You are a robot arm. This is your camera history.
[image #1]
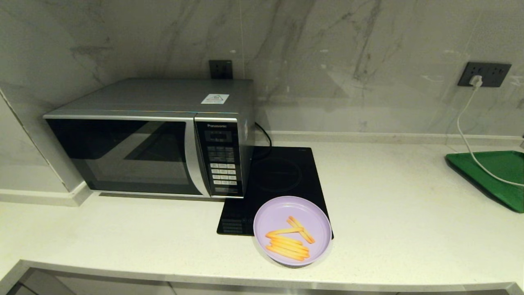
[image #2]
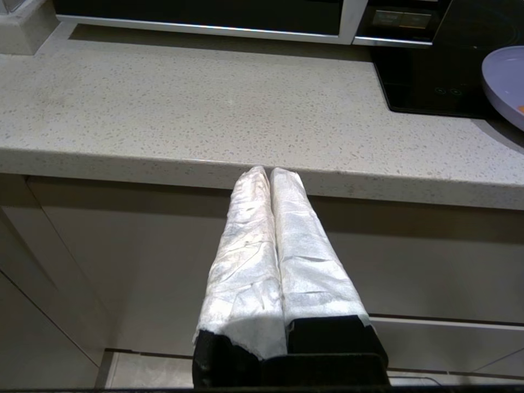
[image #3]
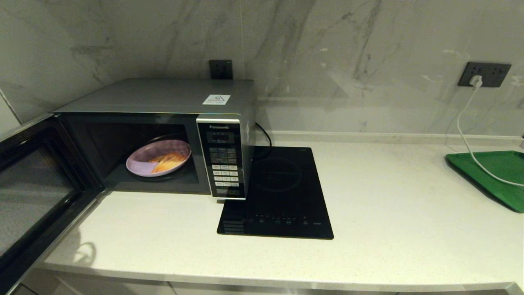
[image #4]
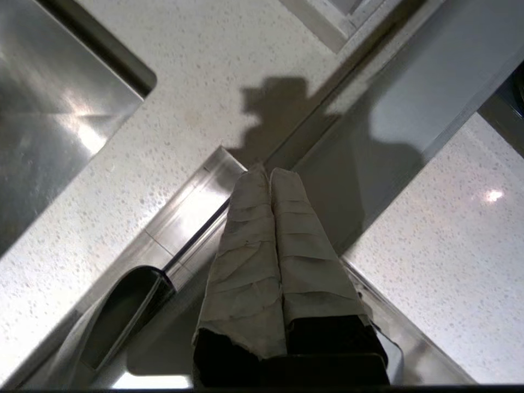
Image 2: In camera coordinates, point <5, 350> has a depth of 51.4 cm.
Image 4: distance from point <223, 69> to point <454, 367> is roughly 45.8 cm
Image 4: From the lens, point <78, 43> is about 41.6 cm away.
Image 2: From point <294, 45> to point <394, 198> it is 26.1 cm.
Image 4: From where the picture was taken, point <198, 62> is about 41.2 cm away.
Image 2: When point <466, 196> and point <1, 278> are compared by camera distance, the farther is point <1, 278>.
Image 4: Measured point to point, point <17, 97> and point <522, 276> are 66.1 cm apart.
